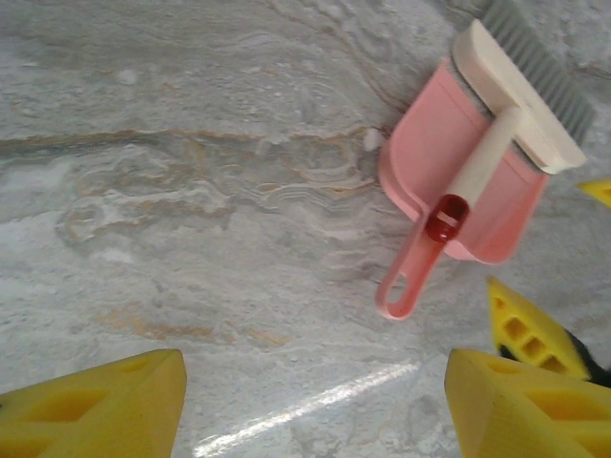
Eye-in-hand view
- Compute the depth of the pink dustpan at pixel column 426, row 143 in camera coordinates. I need it in centimeters.
- About 30 cm
- what is distance of the cream brush at pixel column 520, row 95 to the camera
I need it in centimeters.
- About 31 cm
- Can you tell how far the red cap at pixel column 446, row 218 is from the camera? I need it in centimeters.
- About 25 cm
- hey which is further back, the surface at column 510, row 300 or the surface at column 434, row 144
- The surface at column 434, row 144
- Camera-wise, the surface at column 371, row 167 or the surface at column 120, row 410, which is closer?
- The surface at column 120, row 410
